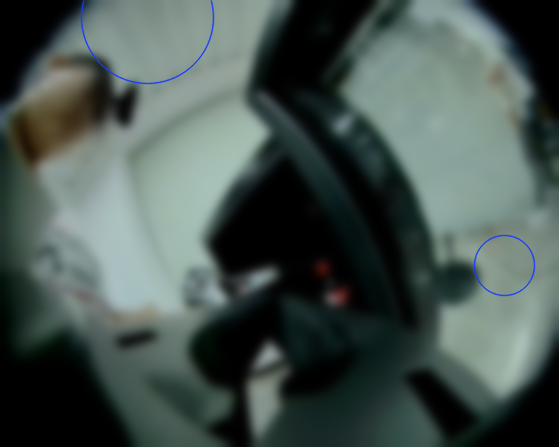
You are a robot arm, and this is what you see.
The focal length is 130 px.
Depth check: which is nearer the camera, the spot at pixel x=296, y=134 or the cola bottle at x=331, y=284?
spot at pixel x=296, y=134

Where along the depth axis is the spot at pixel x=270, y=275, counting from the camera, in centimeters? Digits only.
23.4

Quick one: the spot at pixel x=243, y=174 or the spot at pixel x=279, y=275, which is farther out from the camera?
spot at pixel x=279, y=275

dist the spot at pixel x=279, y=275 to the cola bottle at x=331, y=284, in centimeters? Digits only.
12.2

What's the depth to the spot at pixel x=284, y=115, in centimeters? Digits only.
6.5

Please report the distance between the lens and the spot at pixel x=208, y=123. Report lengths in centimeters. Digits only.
106.7

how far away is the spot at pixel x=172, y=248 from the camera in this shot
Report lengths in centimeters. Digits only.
93.2

